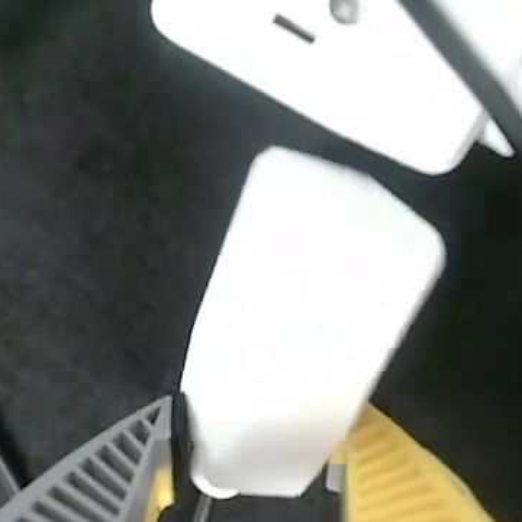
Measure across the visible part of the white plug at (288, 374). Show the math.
True size ≈ 5.7 cm
Endpoints: (245, 495), (362, 174)
Size in pixels = √((362 - 245)² + (495 - 174)²) = 342 px
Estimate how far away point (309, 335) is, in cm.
9.7
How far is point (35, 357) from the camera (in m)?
0.133
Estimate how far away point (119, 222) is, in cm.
12.4
